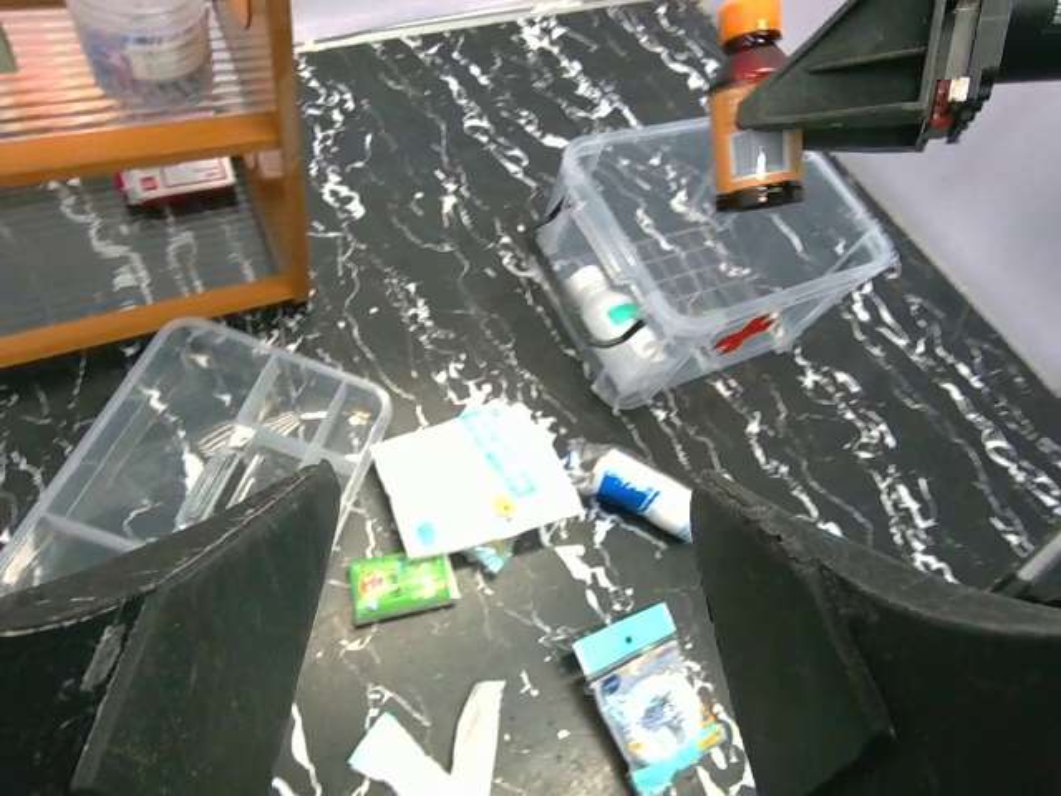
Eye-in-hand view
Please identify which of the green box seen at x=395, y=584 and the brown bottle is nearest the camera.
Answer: brown bottle
